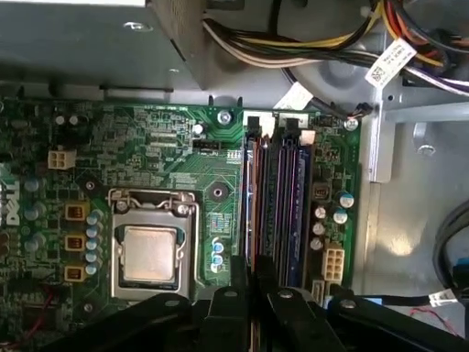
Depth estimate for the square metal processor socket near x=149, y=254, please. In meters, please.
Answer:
0.210
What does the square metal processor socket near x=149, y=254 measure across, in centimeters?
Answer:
3.0
